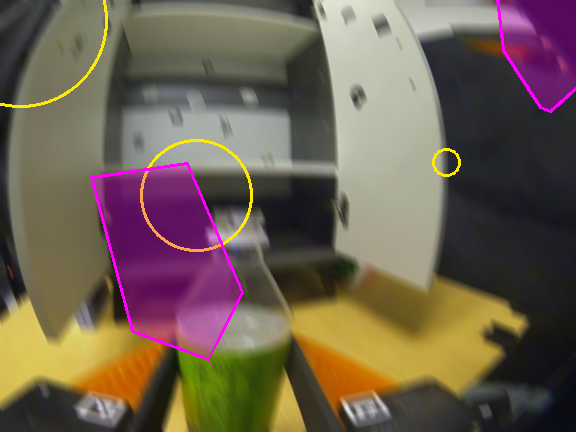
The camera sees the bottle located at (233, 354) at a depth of 10 centimetres.
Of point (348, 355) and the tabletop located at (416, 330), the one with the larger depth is the tabletop located at (416, 330).
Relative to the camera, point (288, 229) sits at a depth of 73 centimetres.
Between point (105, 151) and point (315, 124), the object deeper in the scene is point (315, 124).
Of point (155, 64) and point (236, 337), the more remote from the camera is point (155, 64).
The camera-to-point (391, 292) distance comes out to 58 centimetres.
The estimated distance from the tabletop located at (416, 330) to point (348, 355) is 17 centimetres.
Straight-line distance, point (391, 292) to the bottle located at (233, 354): 57 centimetres.
